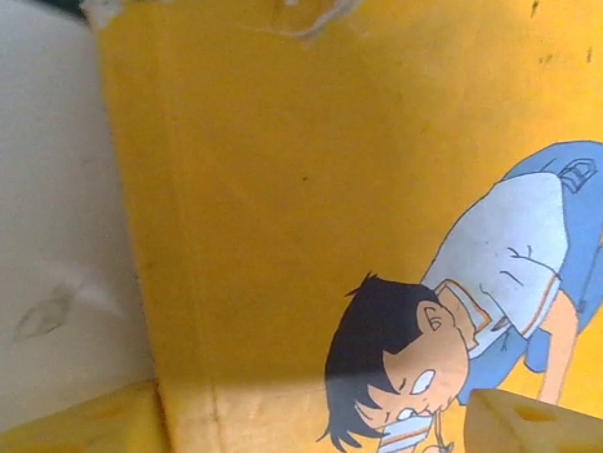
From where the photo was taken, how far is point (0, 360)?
86mm

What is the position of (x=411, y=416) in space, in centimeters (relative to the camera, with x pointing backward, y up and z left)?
(-10.7, -4.0, -2.3)

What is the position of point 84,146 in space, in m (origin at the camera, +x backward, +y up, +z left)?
(-0.082, 0.013, 0.035)

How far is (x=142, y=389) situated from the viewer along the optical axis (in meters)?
0.087

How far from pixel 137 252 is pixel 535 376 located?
0.316ft

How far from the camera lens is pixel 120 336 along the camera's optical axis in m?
0.092

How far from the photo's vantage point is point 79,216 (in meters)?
0.085

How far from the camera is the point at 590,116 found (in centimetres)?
10.4

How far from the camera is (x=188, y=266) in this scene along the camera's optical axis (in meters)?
0.081

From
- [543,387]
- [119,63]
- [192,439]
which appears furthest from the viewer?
[543,387]

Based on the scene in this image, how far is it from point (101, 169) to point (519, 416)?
7.7 centimetres

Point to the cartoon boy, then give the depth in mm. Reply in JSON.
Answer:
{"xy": [470, 315], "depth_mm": 106}

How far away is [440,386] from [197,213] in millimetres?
65

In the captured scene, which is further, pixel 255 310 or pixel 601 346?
pixel 601 346

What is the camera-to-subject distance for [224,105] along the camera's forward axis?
0.076 m

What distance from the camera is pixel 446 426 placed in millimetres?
112

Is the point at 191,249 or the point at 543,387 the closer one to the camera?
the point at 191,249

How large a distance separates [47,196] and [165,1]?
3.6 centimetres
